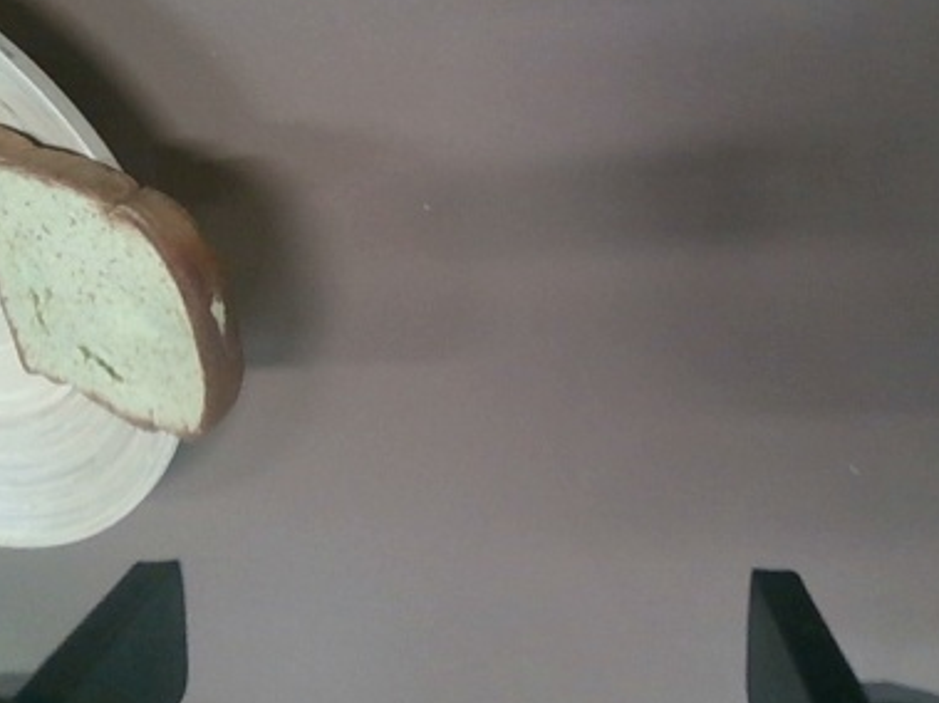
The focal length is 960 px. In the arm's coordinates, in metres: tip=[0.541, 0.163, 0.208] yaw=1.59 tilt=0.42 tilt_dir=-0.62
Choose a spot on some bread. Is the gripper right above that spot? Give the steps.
Bread: at (100, 288)
Where the gripper would land: (652, 157)
Offset right in the picture ≈ -0.200 m
Offset up in the picture ≈ -0.048 m
Picture right, in the arm's axes = (cos(yaw), sin(yaw)) = (cos(1.59), sin(1.59)) = (-0.019, 1.000)
Picture up, in the arm's axes = (-sin(yaw), cos(yaw)) = (-1.000, -0.019)
Move = offset right · picture right + offset up · picture up = -0.200 · (-0.019, 1.000) + (-0.048) · (-1.000, -0.019) = (0.052, -0.199) m
New position = tip + move = (0.541, 0.163) + (0.052, -0.199) = (0.593, -0.036) m
Length of the move = √(0.052² + (-0.199)²) = 0.206 m
Lined up (within 0.02 m)? 0.206 ≥ 0.02, so no
